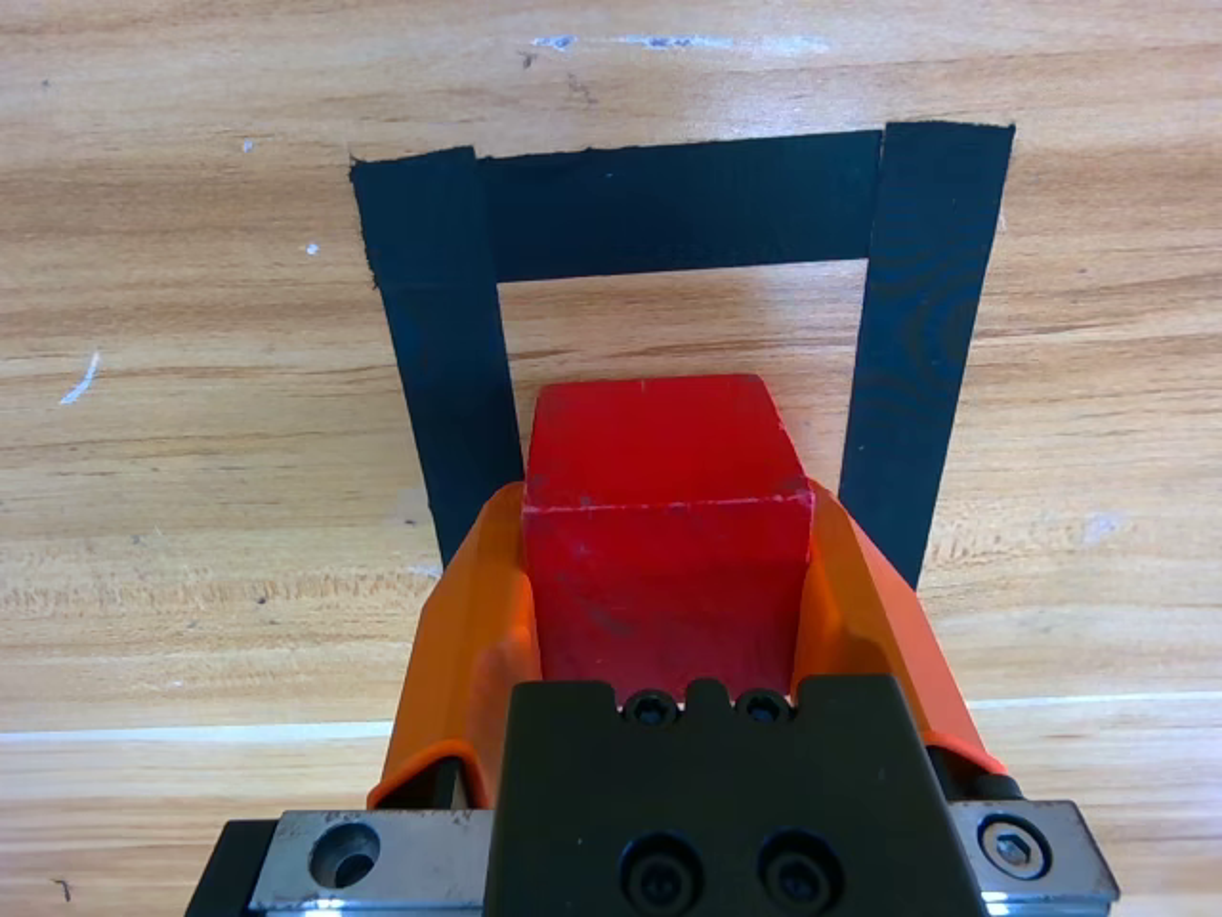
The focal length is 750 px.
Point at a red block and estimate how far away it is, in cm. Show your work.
Pixel: (669, 507)
Endpoints: (526, 544), (810, 531)
Size in pixels = √((810 − 526)² + (544 − 531)²) = 284 px
Real size ≈ 3.9 cm
Depth = focal length × real size ÷ size in pixels = 750 × 3.9 ÷ 284 = 10.3 cm
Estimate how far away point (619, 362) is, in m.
0.13
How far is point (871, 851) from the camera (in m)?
0.06
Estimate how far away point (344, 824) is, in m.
0.07
